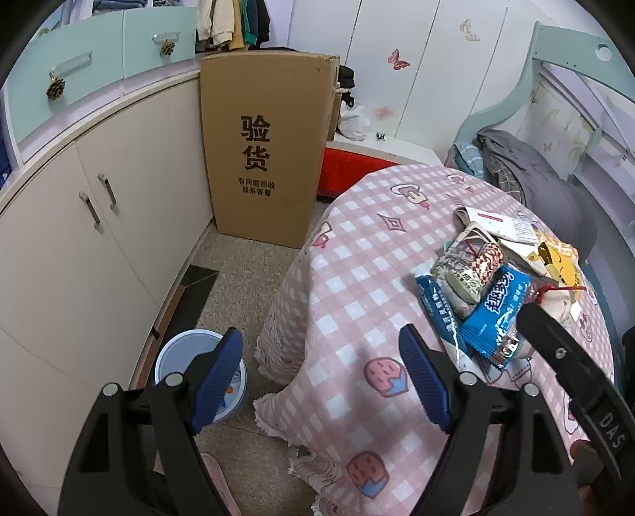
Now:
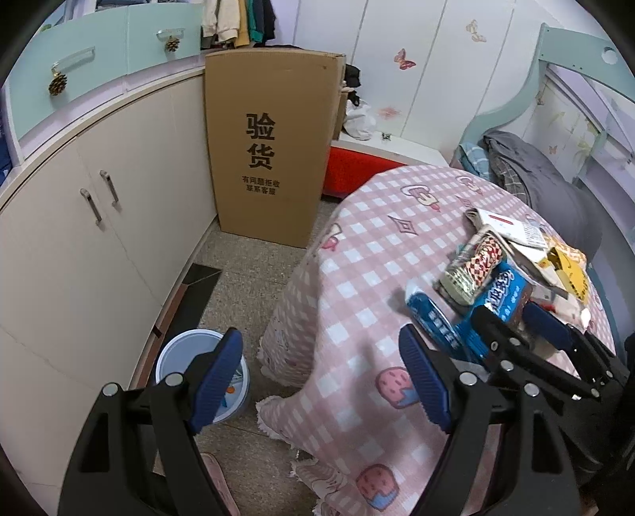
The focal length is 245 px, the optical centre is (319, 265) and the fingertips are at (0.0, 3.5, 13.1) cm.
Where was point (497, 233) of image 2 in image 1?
[484, 231]
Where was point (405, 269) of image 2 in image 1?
[393, 264]
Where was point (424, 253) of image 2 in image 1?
[412, 249]
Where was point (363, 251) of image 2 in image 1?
[353, 248]
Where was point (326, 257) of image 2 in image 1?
[316, 254]
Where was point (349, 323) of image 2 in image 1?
[338, 316]
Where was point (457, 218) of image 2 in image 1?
[446, 216]
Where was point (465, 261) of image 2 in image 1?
[452, 257]
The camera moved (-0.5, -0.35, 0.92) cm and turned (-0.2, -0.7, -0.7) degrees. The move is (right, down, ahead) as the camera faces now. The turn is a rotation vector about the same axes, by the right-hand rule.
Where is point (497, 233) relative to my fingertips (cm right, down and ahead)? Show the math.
Match in image 1: (484, 231)
Lens distortion: too large to triangulate
Depth: about 19.8 cm
Right of the camera: about 18.0 cm
Down from the camera: about -3.2 cm
Offset = (right, down, depth) - fingertips = (18.0, -3.2, 19.8) - (0.0, 3.5, 13.1) = (18.0, -6.7, 6.7) cm
Would the fingertips close on that exact spot? no
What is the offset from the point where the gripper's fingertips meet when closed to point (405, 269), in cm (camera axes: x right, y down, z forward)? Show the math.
Match in image 1: (393, 264)
Lens distortion: small
Corrected for the turn = (393, 264) rotated by (0.2, 0.7, 0.7) degrees = (396, 264)
Parallax in x = 396 - 405 = -9 px, too small to triangulate
Depth: about 19.3 cm
Right of the camera: about 7.1 cm
Down from the camera: about 0.3 cm
Offset = (right, down, depth) - fingertips = (7.1, 0.3, 19.3) - (0.0, 3.5, 13.1) = (7.1, -3.2, 6.2) cm
Would the fingertips close on that exact spot? no
